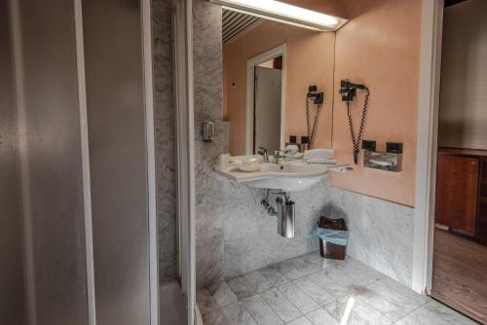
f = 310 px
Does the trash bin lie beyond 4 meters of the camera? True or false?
false
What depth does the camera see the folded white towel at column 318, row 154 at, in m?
1.90
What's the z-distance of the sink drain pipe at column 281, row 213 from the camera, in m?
1.79
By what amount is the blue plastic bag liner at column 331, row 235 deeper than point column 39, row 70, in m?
1.26
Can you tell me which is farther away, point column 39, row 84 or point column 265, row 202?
point column 265, row 202
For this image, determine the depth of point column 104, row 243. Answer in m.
0.86
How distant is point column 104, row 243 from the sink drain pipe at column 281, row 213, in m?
1.11
